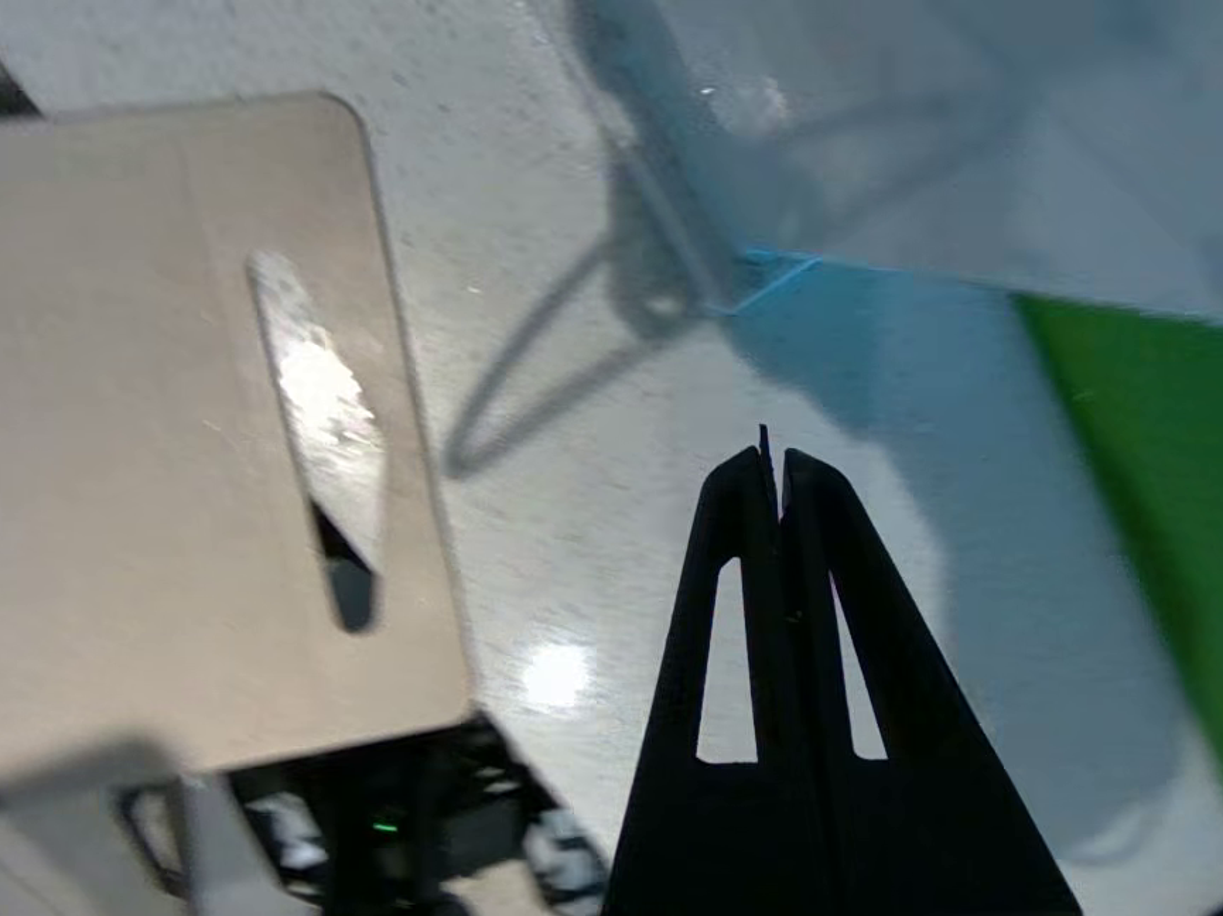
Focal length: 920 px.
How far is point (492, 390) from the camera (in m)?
0.354
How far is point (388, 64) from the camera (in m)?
0.312
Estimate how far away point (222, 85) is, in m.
0.305
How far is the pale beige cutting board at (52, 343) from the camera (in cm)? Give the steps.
Actual size: about 23.3 cm
Opposite edges: (13, 122), (124, 750)
Size in pixels = sqrt((124 - 13)^2 + (750 - 122)^2) = 638 px
Depth = focal length * actual size / size in pixels = 920 * 23.3 / 638 = 33.6 cm
